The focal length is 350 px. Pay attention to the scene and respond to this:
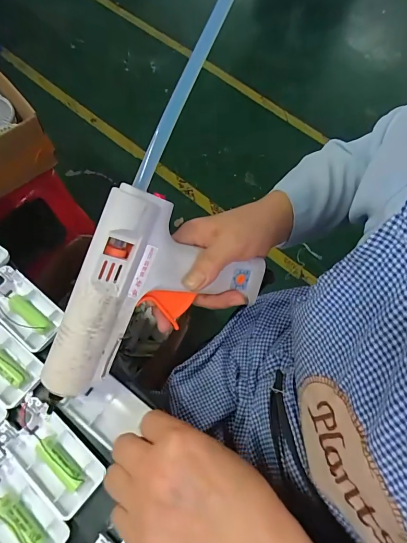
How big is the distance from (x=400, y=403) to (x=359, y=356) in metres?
0.044

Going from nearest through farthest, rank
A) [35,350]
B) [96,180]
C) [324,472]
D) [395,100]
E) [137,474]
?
1. [137,474]
2. [324,472]
3. [35,350]
4. [96,180]
5. [395,100]

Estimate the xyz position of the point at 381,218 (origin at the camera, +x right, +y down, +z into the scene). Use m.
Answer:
(0.147, -0.044, 0.290)

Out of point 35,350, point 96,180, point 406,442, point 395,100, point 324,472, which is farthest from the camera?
point 395,100

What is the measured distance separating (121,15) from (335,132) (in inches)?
52.99

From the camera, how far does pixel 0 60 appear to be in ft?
4.820

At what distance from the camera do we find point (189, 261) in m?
0.297

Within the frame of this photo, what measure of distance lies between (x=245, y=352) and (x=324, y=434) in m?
0.177

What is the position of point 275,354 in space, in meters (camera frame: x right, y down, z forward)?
(0.080, 0.092, 0.395)

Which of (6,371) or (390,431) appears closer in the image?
(390,431)

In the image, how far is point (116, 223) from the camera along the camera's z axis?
25.3cm

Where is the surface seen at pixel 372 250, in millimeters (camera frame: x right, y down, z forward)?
(117, -15, 244)

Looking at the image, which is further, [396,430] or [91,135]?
[91,135]

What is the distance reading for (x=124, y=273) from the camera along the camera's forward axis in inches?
10.65

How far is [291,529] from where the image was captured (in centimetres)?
22.7

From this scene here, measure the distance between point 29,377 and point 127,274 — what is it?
0.496 feet

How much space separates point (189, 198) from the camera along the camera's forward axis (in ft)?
4.274

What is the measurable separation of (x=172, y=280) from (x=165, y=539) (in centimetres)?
17.4

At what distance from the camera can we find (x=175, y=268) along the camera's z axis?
0.294 meters

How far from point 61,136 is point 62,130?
3.2cm

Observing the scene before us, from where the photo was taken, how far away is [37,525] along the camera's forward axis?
0.933ft

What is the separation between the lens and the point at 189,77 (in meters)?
0.264
